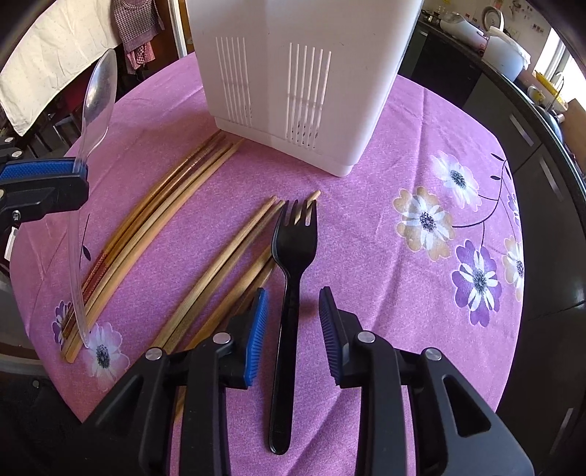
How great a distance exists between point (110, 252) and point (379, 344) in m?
0.18

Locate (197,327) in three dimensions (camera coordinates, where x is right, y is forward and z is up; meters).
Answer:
(-0.056, 0.120, -0.051)

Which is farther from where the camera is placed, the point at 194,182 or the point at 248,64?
the point at 194,182

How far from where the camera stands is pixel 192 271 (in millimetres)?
133

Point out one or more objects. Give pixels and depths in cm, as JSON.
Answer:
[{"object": "black fork", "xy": [293, 253], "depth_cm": 13.4}, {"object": "desk", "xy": [385, 293], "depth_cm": 13.4}]

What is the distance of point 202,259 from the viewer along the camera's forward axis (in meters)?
0.14

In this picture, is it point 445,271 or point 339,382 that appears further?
point 445,271

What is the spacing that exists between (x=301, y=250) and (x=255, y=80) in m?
0.11

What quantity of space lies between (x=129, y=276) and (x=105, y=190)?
10.0 centimetres

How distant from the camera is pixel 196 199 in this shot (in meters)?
0.15

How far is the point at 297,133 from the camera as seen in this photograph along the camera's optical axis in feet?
0.48

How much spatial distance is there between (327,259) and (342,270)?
11 millimetres

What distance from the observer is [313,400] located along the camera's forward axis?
0.348ft

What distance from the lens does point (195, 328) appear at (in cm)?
12.0

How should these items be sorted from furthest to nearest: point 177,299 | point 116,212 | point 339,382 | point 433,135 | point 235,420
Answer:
1. point 433,135
2. point 116,212
3. point 177,299
4. point 235,420
5. point 339,382

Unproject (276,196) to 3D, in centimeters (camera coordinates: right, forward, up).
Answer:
(-1.0, 15.8, 3.2)

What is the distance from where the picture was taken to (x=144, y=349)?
0.11 metres

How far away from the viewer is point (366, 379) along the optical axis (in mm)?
61
